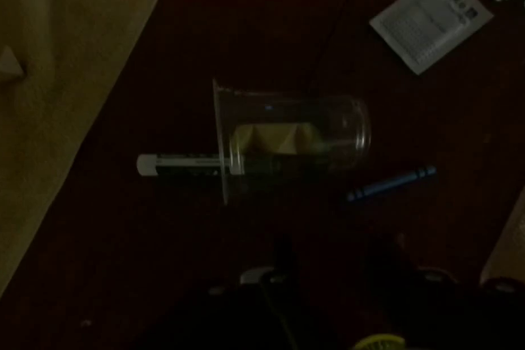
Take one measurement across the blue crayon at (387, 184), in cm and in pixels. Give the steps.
Actual size: about 7.5 cm
Opposite edges: (346, 197), (436, 169)
Apparent size = sqrt((436 - 346)^2 + (197 - 169)^2) = 94 px
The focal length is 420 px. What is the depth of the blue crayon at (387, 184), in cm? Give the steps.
Distance = focal length * actual size / apparent size = 420 * 7.5 / 94 = 33.5 cm
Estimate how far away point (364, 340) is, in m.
0.313
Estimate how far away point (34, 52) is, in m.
0.386
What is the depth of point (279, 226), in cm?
34.7
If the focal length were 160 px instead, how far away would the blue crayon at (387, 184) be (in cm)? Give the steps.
Distance = focal length * actual size / apparent size = 160 * 7.5 / 94 = 12.8 cm
